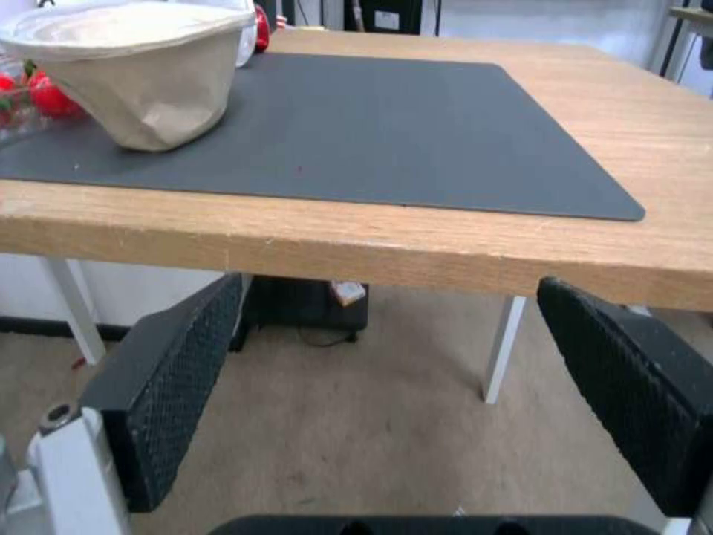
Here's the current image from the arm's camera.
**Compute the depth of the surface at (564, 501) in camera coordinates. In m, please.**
0.849

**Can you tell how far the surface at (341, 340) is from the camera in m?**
1.209

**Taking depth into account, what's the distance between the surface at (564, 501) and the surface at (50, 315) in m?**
1.537

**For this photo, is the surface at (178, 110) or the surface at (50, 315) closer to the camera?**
surface at (178, 110)

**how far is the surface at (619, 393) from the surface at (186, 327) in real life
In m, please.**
0.104

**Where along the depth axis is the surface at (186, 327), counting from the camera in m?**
0.081

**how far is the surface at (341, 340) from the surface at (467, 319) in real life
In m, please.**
0.463

